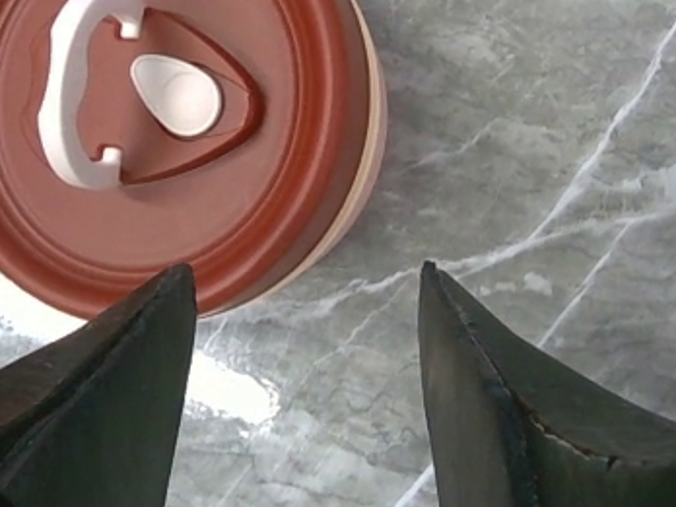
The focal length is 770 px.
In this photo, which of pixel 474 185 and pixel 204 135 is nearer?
pixel 204 135

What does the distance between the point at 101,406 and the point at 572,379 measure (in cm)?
5.6

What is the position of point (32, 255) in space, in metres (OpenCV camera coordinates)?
(-0.078, 0.000, 0.195)

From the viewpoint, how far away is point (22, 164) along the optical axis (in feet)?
0.648

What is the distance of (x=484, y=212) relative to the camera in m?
0.236

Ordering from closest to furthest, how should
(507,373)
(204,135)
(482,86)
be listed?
1. (507,373)
2. (204,135)
3. (482,86)

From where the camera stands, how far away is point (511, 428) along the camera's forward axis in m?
0.076

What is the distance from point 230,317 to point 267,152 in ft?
0.288

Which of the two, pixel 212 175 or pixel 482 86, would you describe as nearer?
pixel 212 175

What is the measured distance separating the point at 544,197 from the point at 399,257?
0.048 meters

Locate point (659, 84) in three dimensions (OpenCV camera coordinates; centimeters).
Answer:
(9.5, -5.0, 22.4)

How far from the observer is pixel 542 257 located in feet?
0.768

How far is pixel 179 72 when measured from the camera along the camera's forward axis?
6.93 inches

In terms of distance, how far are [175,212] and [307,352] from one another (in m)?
0.081

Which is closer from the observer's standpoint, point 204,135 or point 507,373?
point 507,373

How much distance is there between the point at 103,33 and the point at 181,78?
25 mm

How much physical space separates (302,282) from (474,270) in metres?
0.055

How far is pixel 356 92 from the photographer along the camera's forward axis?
0.175 meters

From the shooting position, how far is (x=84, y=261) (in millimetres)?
193

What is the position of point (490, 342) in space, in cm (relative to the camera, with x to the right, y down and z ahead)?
(2.0, 1.2, 10.4)

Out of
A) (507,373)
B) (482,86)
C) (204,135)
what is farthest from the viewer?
(482,86)

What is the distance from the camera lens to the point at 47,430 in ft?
0.255

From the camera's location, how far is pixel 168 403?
12.9 centimetres
